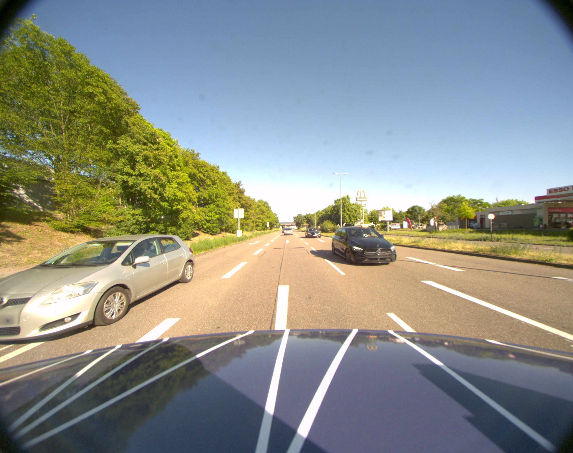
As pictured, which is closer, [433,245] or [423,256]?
[423,256]

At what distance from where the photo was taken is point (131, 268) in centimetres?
404

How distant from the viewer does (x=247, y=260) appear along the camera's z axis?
35.9ft

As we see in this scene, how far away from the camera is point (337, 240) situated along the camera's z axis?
31.0ft

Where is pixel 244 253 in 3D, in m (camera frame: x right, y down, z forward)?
(-2.94, 1.70, 13.74)

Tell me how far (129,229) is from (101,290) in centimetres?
1211

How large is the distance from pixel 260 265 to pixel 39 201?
38958 millimetres

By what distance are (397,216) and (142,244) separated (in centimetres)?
6769

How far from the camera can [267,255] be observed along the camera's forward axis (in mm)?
12350

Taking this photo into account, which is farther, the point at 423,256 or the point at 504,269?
the point at 423,256

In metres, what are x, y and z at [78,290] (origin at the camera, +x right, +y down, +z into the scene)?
(-3.22, 0.94, 3.10)

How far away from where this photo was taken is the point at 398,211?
6251 centimetres

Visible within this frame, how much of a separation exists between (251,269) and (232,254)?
5.79 m

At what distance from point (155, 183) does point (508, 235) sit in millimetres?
38622

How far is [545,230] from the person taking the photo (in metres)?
28.6

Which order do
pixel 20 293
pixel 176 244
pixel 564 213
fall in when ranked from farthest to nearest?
1. pixel 564 213
2. pixel 176 244
3. pixel 20 293

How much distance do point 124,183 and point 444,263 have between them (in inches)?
738

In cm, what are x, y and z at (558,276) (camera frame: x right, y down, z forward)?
(800, 141, 594)

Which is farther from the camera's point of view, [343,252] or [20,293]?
[343,252]

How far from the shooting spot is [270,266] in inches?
348

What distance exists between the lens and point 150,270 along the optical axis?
4.47 metres

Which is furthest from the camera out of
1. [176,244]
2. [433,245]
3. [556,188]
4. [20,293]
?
[556,188]

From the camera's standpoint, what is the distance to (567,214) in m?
33.3
